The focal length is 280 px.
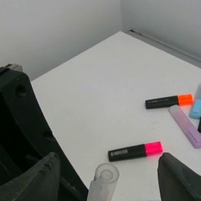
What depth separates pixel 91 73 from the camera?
2.490 ft

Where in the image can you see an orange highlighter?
(169, 101)

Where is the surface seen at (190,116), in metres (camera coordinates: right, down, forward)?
(0.194, 0.034, 0.588)

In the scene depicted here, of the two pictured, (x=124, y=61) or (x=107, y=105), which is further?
(x=124, y=61)

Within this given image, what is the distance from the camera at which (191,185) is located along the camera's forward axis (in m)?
0.094

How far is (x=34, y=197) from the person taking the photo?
3.90 inches

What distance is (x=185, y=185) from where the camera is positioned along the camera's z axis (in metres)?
0.094

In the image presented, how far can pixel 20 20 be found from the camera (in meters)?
0.775

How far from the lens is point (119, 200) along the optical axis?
0.475m

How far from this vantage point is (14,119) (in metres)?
0.153

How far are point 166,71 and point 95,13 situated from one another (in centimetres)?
34.3

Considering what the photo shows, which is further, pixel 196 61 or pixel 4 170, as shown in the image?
pixel 196 61

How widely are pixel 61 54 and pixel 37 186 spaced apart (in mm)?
836

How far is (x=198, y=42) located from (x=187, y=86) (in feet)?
0.596

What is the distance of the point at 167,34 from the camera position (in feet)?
2.817

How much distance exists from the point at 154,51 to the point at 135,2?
0.212 m

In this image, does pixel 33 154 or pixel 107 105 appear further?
pixel 107 105

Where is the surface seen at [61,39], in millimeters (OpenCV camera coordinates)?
(-119, -190, 886)
